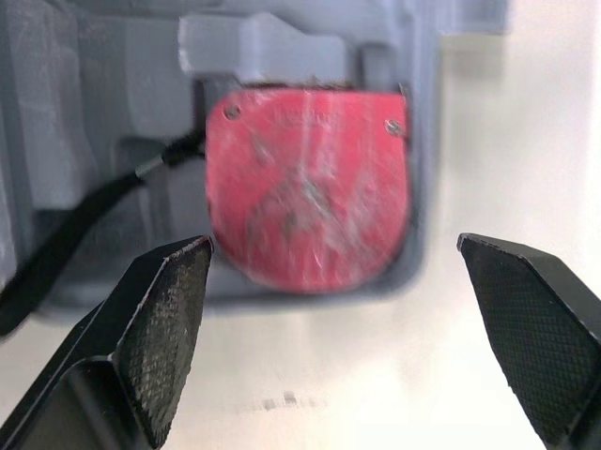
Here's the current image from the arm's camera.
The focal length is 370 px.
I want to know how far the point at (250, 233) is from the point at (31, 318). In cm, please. About 7.6 cm.
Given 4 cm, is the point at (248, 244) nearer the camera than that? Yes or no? No
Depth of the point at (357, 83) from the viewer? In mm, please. Somewhere near 114 mm.
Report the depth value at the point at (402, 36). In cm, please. Its depth is about 11.3 cm.
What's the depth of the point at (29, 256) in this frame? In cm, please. 9.8 cm from the camera.
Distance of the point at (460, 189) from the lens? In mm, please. Its depth is about 132 mm.
